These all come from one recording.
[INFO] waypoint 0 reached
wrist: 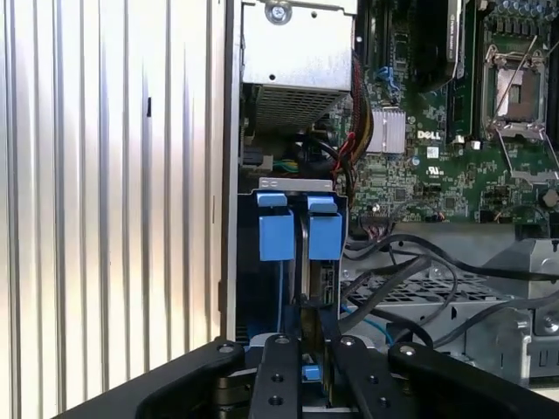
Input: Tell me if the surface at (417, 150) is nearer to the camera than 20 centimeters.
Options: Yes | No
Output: No
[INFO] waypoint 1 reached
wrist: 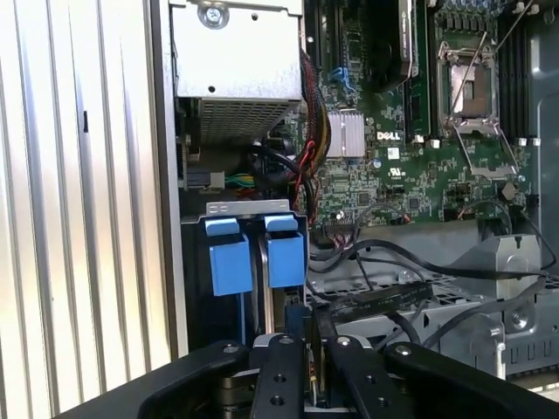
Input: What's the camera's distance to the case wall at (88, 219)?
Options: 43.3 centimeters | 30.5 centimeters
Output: 30.5 centimeters
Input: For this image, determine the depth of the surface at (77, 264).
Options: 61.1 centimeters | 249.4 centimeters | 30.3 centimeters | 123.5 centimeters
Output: 30.3 centimeters
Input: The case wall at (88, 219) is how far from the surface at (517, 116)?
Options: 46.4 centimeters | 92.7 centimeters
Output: 46.4 centimeters
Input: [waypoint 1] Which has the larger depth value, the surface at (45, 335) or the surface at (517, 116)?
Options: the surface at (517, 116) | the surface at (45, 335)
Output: the surface at (517, 116)
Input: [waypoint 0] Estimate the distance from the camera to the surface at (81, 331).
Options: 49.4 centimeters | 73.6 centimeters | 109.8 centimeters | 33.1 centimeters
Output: 33.1 centimeters
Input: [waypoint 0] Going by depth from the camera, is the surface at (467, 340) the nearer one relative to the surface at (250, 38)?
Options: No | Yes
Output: No
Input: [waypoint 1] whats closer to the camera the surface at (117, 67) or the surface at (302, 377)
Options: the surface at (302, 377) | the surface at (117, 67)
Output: the surface at (302, 377)
